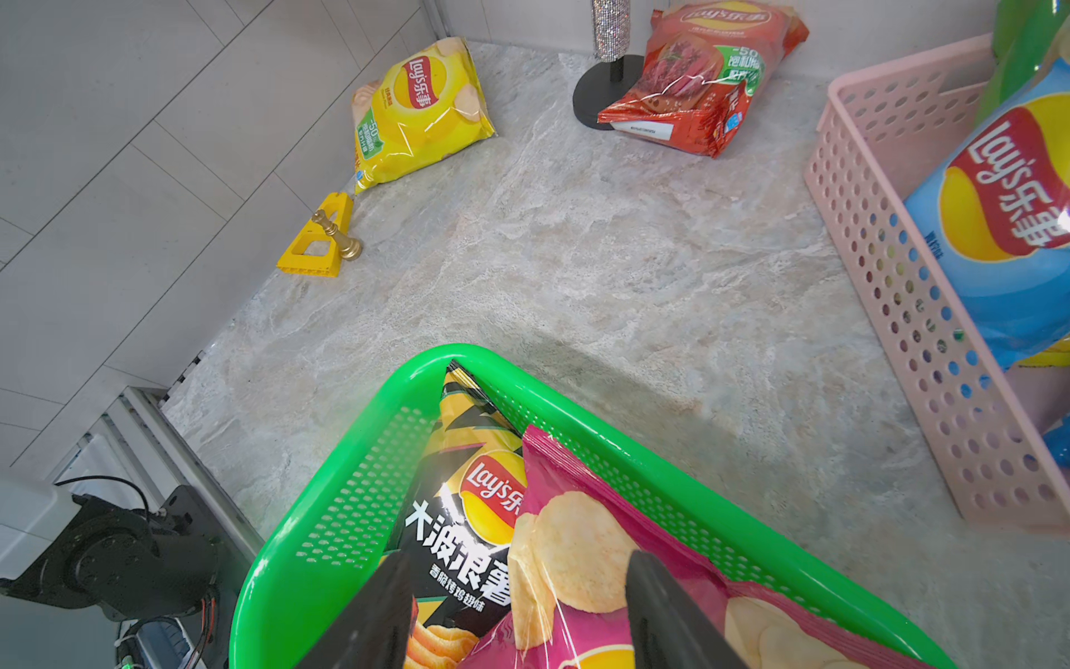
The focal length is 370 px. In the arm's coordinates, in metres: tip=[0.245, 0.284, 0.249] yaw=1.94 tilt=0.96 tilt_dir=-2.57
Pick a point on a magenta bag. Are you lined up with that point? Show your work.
Magenta bag: pixel (588, 639)
Going straight down, the gripper lands at: (577, 565)
Offset right in the picture ≈ 0.003 m
Offset up in the picture ≈ -0.027 m
Picture right, in the arm's axes = (cos(yaw), sin(yaw)) = (cos(1.94), sin(1.94)) = (-0.361, 0.933)
Picture up, in the arm's axes = (-sin(yaw), cos(yaw)) = (-0.933, -0.361)
Move = offset right · picture right + offset up · picture up = 0.003 · (-0.361, 0.933) + (-0.027) · (-0.933, -0.361) = (0.024, 0.013) m
New position = tip + move = (0.245, 0.284) + (0.024, 0.013) = (0.269, 0.297) m
Length of the move = √(0.024² + 0.013²) = 0.027 m
Lined up (within 0.02 m)? 0.027 ≥ 0.02, so no
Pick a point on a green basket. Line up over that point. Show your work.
Green basket: pixel (317, 561)
Going straight down, the gripper lands at: (577, 565)
Offset right in the picture ≈ -0.214 m
Offset up in the picture ≈ -0.001 m
Picture right, in the arm's axes = (cos(yaw), sin(yaw)) = (cos(1.94), sin(1.94)) = (-0.361, 0.933)
Picture up, in the arm's axes = (-sin(yaw), cos(yaw)) = (-0.933, -0.361)
Move = offset right · picture right + offset up · picture up = -0.214 · (-0.361, 0.933) + (-0.001) · (-0.933, -0.361) = (0.078, -0.199) m
New position = tip + move = (0.245, 0.284) + (0.078, -0.199) = (0.323, 0.085) m
Length of the move = √(0.078² + (-0.199)²) = 0.214 m
Lined up to begin with (within 0.02 m)? 0.214 ≥ 0.02, so no
